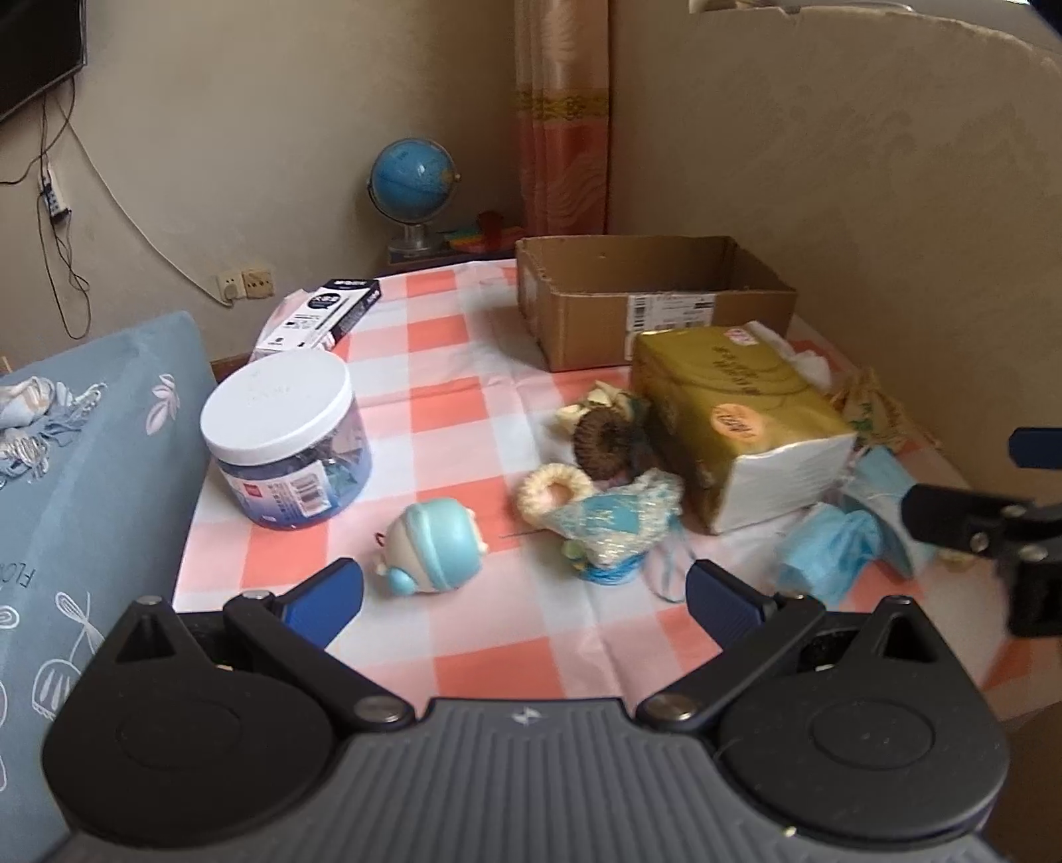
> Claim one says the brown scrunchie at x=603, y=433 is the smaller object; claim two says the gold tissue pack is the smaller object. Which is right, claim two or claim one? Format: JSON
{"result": "claim one"}
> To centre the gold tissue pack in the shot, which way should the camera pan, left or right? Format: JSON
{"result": "right"}
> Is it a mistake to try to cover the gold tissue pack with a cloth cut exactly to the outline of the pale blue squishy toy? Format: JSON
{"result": "yes"}
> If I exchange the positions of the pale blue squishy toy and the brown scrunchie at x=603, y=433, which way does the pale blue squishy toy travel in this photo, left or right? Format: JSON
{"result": "right"}
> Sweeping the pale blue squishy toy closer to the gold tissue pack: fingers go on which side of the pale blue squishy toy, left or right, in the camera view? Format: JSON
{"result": "left"}
